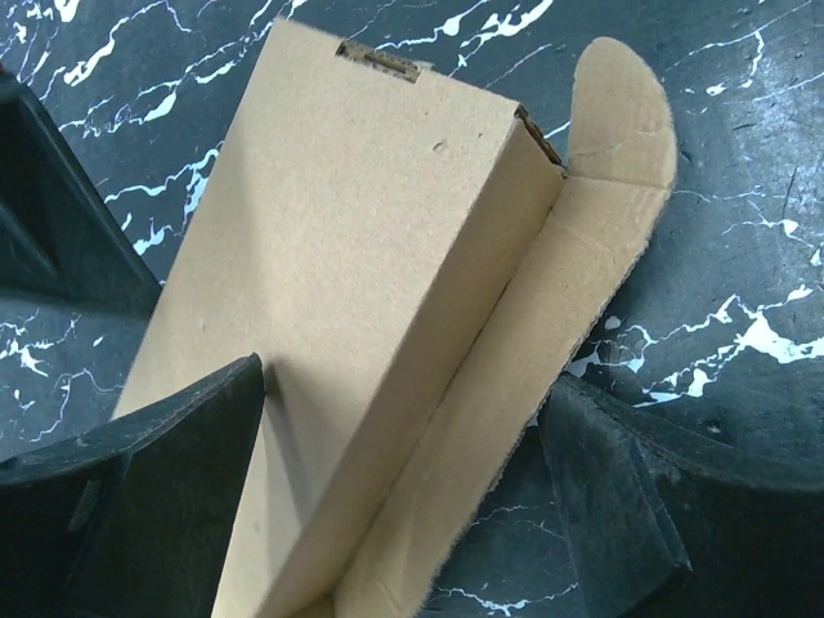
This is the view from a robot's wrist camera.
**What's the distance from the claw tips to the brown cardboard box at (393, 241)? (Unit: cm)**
From the end effector fingertips to the brown cardboard box at (393, 241) it is 4.3 cm.

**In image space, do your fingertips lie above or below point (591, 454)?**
In the picture, the fingertips are above point (591, 454).

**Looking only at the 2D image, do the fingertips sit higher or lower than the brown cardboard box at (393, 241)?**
In the 2D image, the fingertips appear lower than the brown cardboard box at (393, 241).

